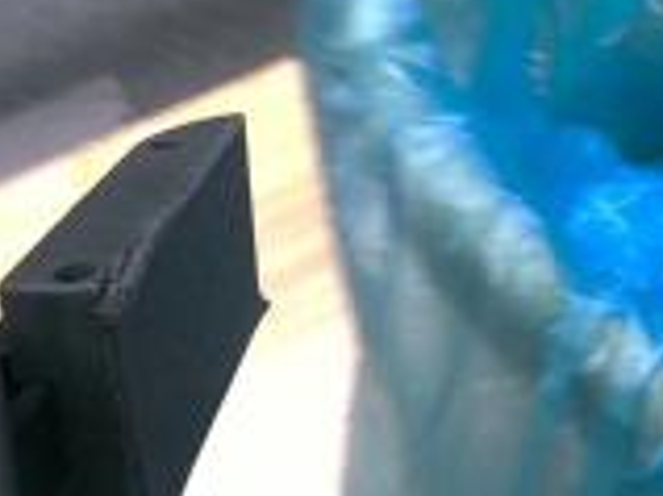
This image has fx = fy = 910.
Q: In this image, which is closer: the point at (164, 89) or the point at (227, 435)? Reply in plain English.
A: It's the point at (227, 435).
Q: As seen in the photo, which lies farther from the camera: the point at (10, 6) or the point at (52, 152)? Reply in plain English.
A: The point at (10, 6) is further away.
Q: How far into the scene is the point at (114, 393), counting from the camera in metres? Reply in plain English.
A: Close to 0.08 m.
Q: How far is the point at (118, 18) from me, looking through this camera in metres? Reply in plain English.
A: That's 1.53 m.
